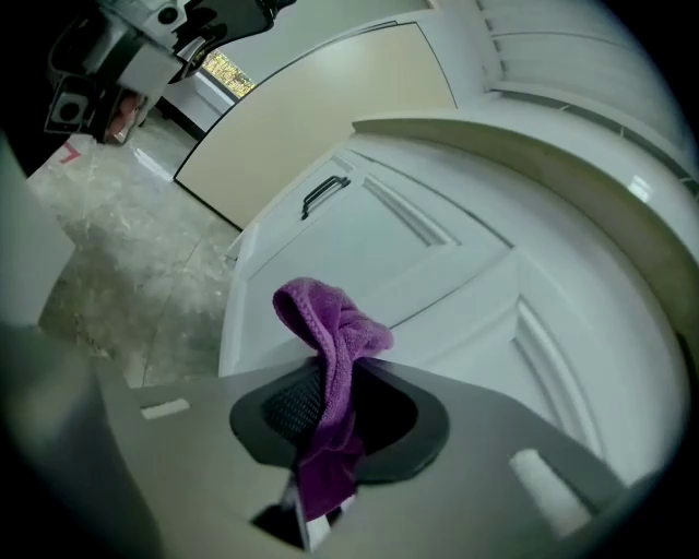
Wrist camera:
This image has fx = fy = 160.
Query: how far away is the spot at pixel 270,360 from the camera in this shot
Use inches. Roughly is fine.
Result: 8 inches
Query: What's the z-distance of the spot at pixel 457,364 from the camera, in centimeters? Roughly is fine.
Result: 9 centimeters
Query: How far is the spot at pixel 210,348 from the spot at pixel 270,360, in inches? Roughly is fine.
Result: 15 inches
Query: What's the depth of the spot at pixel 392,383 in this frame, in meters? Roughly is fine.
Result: 0.06 meters
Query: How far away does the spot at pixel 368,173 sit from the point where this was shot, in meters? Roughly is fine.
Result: 0.28 meters
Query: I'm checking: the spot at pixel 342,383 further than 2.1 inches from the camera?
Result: yes
